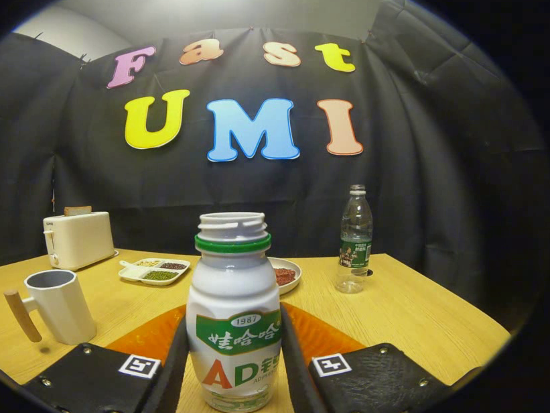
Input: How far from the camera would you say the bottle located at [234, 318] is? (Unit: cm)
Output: about 9.3 cm
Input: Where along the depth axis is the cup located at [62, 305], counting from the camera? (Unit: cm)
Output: about 12.8 cm
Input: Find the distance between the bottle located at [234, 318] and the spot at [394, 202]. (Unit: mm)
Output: about 889 mm
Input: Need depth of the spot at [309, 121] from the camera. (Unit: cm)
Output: about 83.6 cm
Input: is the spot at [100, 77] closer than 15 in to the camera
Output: no
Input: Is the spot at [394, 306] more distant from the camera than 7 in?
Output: yes
